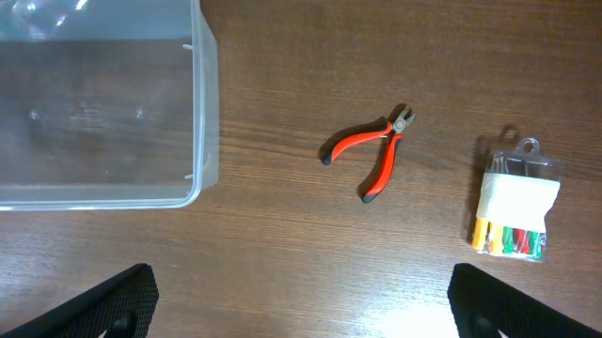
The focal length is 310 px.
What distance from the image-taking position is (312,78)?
336 mm

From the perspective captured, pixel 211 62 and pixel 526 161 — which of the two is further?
pixel 526 161

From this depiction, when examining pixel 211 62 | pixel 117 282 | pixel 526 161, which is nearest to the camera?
pixel 117 282

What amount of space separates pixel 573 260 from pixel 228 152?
402 mm

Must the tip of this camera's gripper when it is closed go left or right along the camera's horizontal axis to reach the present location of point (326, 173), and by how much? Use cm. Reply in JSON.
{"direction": "right", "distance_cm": 3.2}

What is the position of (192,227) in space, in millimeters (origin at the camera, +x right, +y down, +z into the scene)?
(-118, 67, 339)

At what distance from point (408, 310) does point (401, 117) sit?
0.703 feet

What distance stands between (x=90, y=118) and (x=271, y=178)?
213mm

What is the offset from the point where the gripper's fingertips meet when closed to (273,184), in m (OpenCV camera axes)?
(-0.027, -0.017, 0.243)

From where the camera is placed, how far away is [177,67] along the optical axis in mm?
337

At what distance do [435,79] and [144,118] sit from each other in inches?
12.79

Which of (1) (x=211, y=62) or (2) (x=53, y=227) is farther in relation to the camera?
(2) (x=53, y=227)

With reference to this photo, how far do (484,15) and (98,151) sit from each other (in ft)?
1.50

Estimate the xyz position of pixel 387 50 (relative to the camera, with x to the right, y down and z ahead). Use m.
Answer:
(0.098, -0.130, 0.335)

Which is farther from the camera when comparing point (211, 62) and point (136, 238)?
point (136, 238)

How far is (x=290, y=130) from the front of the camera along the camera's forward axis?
13.26 inches

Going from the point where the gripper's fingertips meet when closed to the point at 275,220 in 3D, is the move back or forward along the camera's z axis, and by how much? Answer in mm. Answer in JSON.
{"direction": "forward", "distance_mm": 244}

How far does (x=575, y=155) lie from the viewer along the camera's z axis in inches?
13.18

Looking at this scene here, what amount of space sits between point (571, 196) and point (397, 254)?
0.668 ft

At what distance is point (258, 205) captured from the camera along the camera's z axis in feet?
1.11

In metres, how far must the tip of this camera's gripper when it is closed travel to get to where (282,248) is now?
0.25

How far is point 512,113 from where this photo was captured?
1.098 ft

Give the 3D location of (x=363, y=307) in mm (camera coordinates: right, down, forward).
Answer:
(73, 156, 339)

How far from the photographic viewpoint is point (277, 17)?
33.6cm

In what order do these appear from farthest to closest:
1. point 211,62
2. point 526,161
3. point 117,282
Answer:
point 526,161 > point 211,62 > point 117,282

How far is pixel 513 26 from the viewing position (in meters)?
0.33

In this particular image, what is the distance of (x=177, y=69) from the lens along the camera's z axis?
0.34m
